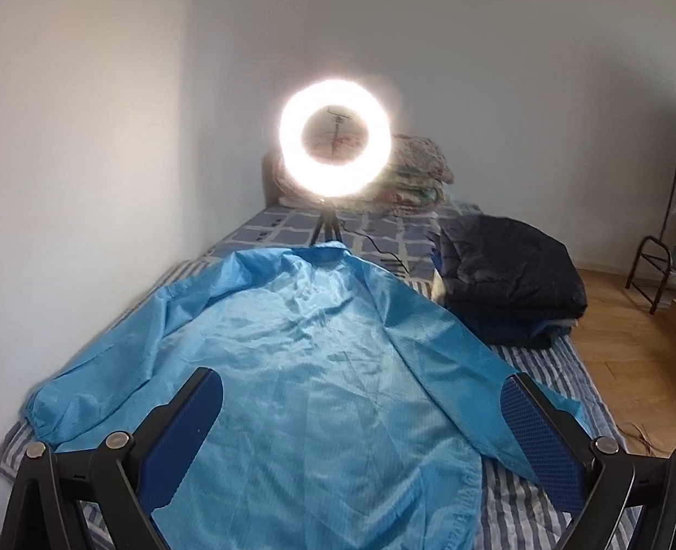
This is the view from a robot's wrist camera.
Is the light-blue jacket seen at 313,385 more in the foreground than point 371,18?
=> yes
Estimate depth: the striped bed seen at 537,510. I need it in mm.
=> Around 291 mm.
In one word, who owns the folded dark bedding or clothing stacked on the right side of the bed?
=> Unknown
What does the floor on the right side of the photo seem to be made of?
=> Wood or wood-look laminate
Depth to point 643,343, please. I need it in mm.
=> Its depth is about 1055 mm.
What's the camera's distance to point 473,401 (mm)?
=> I'd say 466 mm.
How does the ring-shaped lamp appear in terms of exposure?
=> Overexposed, glowing white
